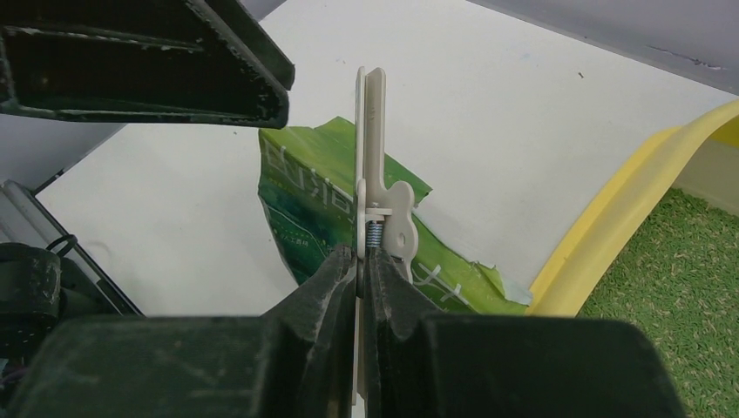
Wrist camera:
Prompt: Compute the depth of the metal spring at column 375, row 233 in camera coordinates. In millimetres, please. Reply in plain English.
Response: From the lens, the metal spring at column 375, row 233 is about 147 mm away.

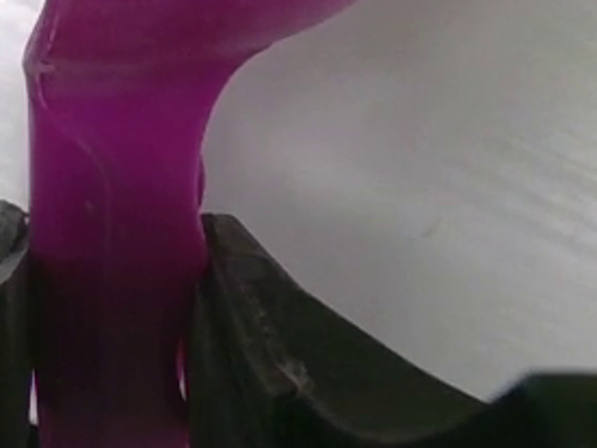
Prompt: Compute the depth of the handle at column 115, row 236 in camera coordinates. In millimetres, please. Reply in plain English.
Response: From the lens, the handle at column 115, row 236 is about 116 mm away.

